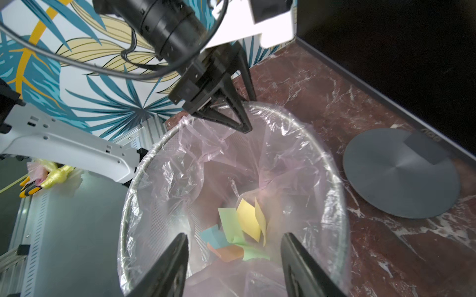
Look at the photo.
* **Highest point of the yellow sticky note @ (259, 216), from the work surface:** 8.8 centimetres
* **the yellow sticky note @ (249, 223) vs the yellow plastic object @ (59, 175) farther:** the yellow plastic object
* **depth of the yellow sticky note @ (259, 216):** 32.7 centimetres
